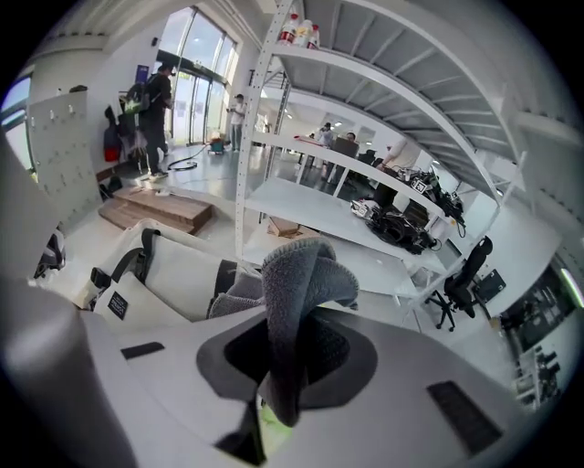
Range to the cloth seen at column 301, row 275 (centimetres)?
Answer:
Close to 7.9 cm.
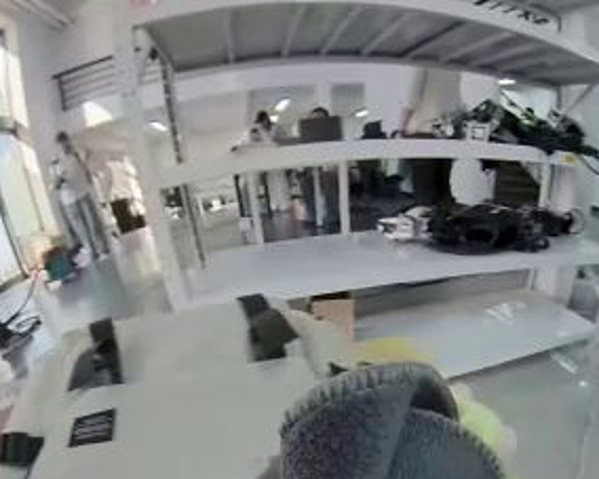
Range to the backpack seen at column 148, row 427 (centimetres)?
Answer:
Close to 20.1 cm.
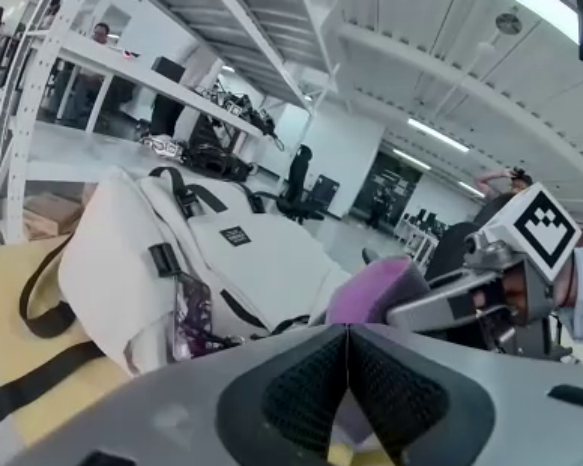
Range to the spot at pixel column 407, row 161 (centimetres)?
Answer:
Close to 420.0 cm.
